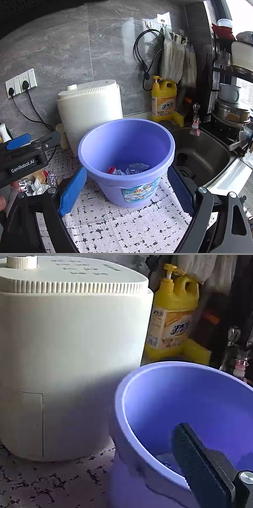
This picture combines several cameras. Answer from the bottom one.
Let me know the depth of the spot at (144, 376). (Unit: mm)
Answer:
about 290 mm
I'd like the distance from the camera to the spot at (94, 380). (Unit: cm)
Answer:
about 28.5 cm
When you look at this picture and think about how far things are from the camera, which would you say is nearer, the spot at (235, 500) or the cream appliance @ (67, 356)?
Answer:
the spot at (235, 500)
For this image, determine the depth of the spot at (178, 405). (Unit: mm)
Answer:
about 341 mm
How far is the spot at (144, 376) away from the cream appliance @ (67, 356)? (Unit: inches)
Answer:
about 3.6 in
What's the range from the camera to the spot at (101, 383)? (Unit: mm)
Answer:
about 294 mm
